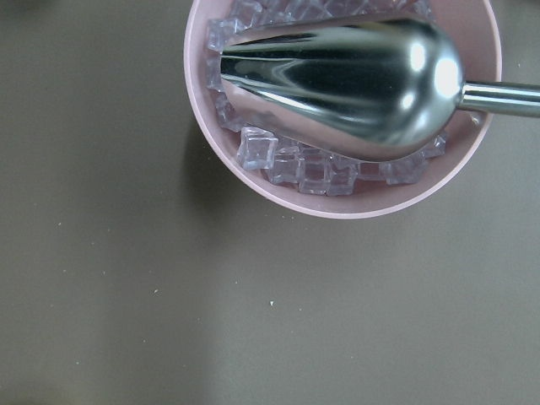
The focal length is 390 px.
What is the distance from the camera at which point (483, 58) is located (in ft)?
0.84

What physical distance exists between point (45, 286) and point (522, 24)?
1.557 feet

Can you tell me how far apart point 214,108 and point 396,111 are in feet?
0.39

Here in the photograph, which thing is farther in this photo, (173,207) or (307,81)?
(173,207)

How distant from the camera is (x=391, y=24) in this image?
0.23 meters

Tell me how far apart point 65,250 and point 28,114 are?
0.12 m

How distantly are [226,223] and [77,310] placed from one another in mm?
145

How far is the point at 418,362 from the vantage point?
0.34 metres

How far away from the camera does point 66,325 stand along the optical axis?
328 mm

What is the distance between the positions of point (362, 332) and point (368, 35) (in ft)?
0.79

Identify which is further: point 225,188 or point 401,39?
point 225,188

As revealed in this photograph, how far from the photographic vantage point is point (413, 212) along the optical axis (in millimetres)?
342

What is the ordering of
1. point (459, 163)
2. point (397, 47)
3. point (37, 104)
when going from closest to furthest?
point (397, 47)
point (459, 163)
point (37, 104)

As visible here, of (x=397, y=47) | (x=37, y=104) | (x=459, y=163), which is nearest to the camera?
(x=397, y=47)

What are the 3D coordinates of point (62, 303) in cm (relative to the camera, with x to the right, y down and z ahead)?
(-17.5, 8.6, 32.8)

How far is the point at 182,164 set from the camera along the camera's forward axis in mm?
334

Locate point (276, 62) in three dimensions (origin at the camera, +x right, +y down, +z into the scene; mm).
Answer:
(3, -87, 246)

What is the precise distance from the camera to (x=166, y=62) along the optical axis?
13.14 inches

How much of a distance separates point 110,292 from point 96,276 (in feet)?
0.06

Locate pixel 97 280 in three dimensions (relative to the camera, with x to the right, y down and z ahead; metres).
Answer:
(-0.147, 0.067, 0.329)

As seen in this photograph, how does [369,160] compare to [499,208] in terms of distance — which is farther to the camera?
[499,208]

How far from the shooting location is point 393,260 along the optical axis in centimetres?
34.1

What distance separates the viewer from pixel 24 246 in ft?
1.07
